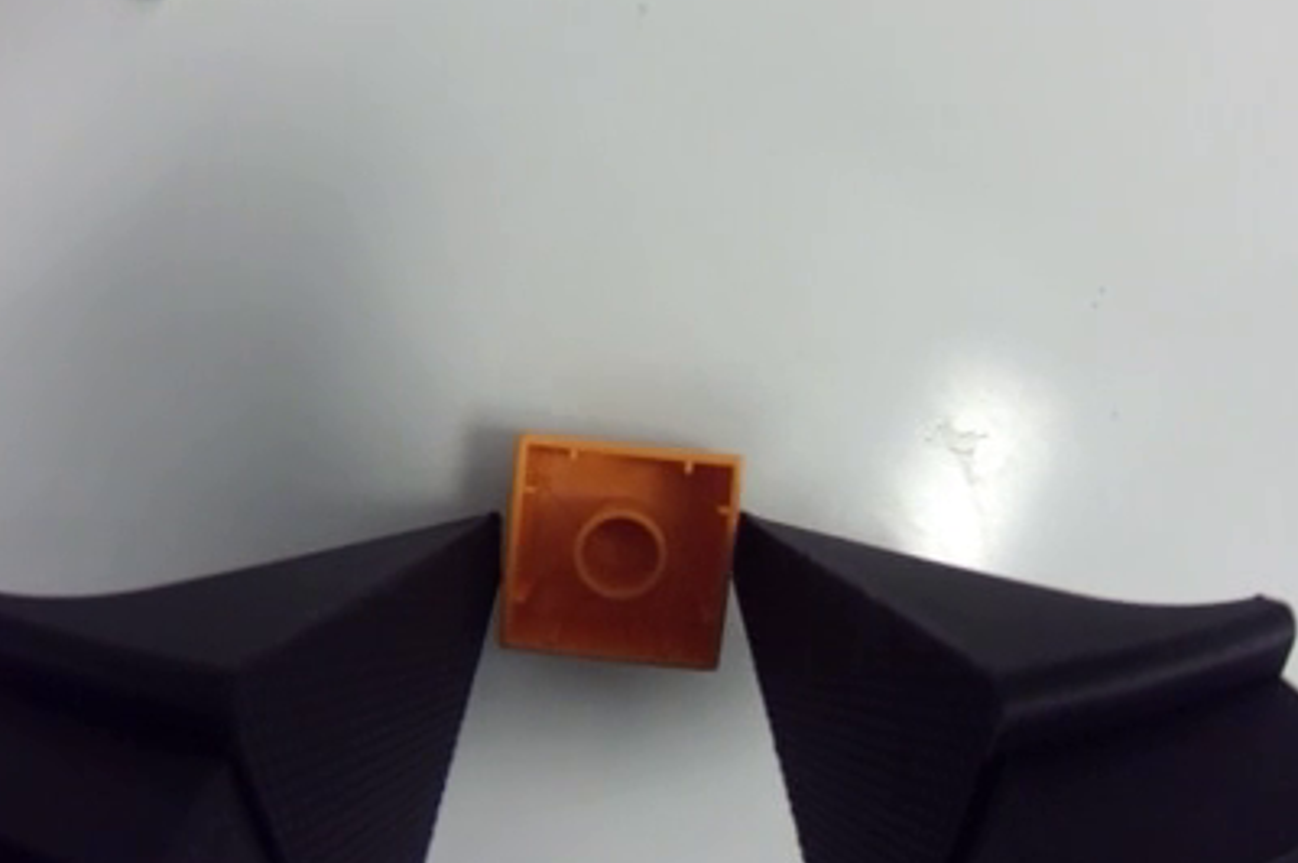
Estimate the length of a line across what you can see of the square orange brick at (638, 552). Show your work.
Real size ≈ 4.1 cm
Endpoints: (506, 538), (729, 563)
Size in the image = √((729 − 506)² + (563 − 538)²) = 224 px
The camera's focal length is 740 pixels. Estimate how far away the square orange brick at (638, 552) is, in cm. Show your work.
Distance = focal length × real size ÷ size in the image = 740 × 4.1 ÷ 224 = 13.5 cm
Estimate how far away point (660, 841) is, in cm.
11.6
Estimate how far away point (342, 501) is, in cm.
12.3
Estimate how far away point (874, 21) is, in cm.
13.2
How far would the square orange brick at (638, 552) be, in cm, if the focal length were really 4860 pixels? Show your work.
Distance = focal length × real size ÷ size in the image = 4860 × 4.1 ÷ 224 = 89.0 cm
